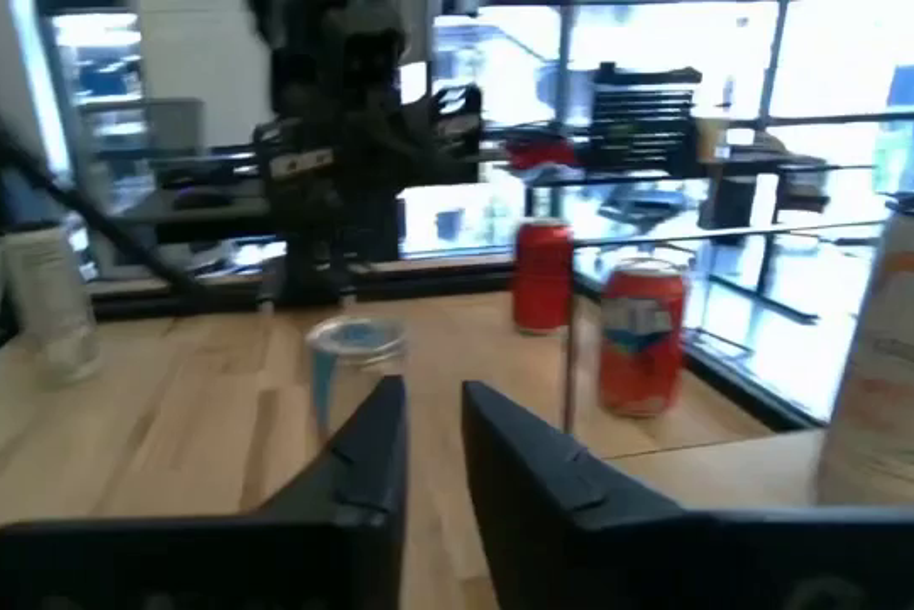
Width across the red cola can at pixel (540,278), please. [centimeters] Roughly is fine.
Approx. 6 cm.

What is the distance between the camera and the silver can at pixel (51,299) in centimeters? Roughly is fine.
Approx. 51 cm.

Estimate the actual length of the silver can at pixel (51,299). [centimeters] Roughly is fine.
Approx. 15 cm.

